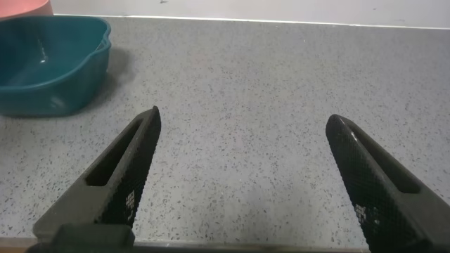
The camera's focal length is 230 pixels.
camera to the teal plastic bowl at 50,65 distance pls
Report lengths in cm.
42.7 cm or so.

